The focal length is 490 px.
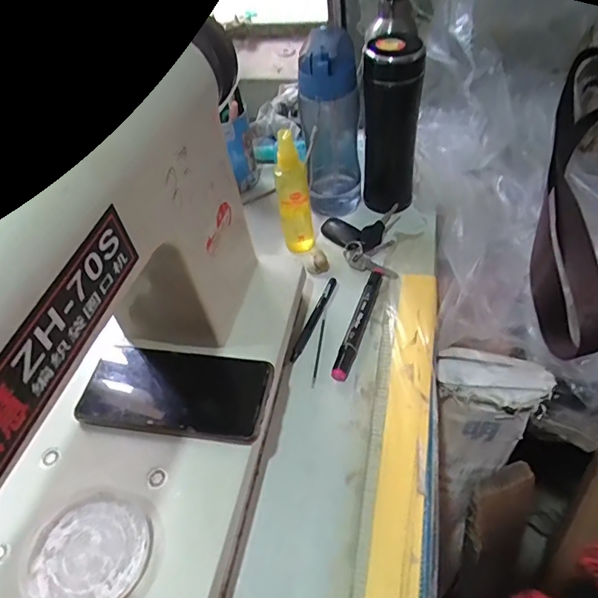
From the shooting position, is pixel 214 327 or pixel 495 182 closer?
pixel 214 327

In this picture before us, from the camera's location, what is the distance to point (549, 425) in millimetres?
571

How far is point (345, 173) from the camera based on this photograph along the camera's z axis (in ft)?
2.226

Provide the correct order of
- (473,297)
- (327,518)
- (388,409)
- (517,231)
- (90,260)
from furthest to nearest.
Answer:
(517,231)
(473,297)
(388,409)
(327,518)
(90,260)

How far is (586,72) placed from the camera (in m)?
0.681

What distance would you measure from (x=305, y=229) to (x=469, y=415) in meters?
0.291

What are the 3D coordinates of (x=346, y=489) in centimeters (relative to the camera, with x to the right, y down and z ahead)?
(4.2, 16.6, 43.3)

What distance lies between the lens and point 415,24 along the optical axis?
666 mm

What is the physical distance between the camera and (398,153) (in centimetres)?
60.4

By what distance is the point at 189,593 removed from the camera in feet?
1.123

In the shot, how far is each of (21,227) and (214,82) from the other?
228 mm

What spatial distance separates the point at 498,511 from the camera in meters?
0.618

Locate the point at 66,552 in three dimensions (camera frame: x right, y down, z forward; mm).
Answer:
(-173, 189, 369)

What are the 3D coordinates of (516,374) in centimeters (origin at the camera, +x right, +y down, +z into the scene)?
(24.1, 8.3, 54.7)

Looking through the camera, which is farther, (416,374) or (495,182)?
(495,182)

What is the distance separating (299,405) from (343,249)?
21.7cm

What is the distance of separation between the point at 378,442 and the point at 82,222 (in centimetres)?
31.8

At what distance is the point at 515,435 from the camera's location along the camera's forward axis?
58.1 cm

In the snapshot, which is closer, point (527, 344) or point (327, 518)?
point (327, 518)

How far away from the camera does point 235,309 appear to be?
49.5 cm

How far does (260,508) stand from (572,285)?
0.392 metres

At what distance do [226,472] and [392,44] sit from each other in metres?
0.457

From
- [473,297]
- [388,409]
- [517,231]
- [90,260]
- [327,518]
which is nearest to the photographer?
[90,260]
